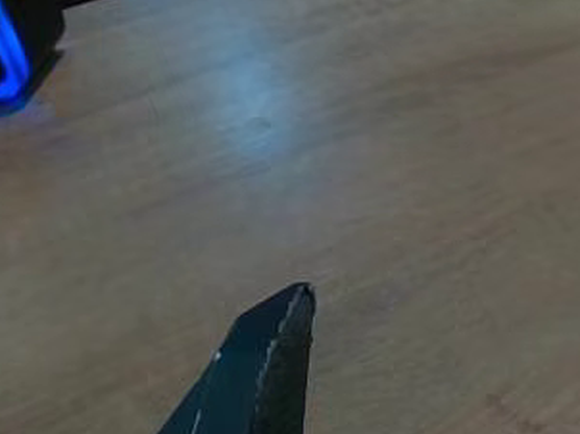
larger camera distance point <269, 208> or point <454, 354>:
point <269, 208>
camera depth of point <527, 233>:
12.3 inches
viewer distance to point <166, 0>:
21.1 inches
real distance point <269, 208> to point <513, 100>:
5.4 inches
distance from camera to point <333, 191>:
14.0 inches
d(point <166, 0>, point <527, 233>):
12.7 inches
point <333, 191> / point <454, 354> distance:
4.3 inches
